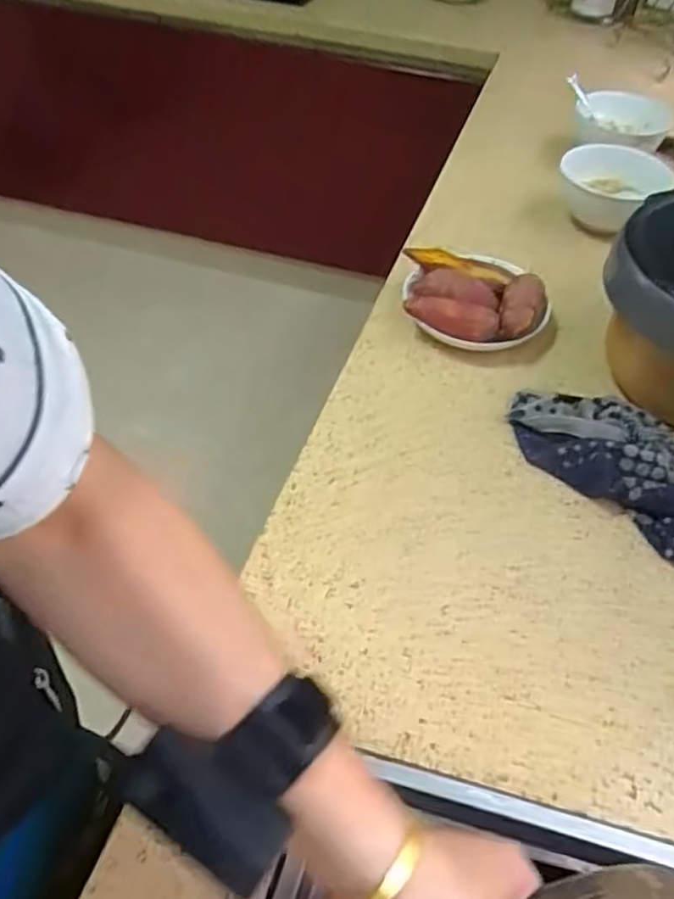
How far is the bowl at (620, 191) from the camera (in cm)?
101.1
